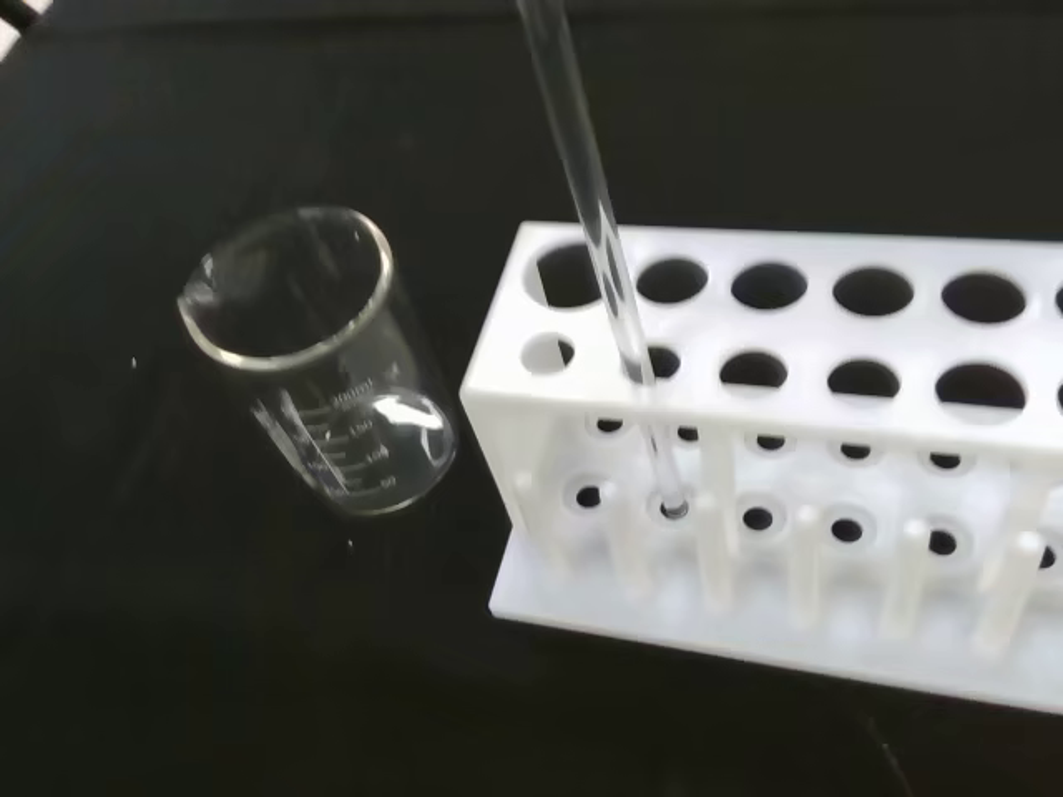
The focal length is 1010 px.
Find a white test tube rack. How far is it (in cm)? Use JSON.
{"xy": [803, 540], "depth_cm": 28.3}
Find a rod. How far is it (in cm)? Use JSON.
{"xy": [548, 34], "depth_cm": 20.2}
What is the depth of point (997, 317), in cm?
28.6
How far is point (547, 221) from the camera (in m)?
0.45
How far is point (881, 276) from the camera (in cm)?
29.6
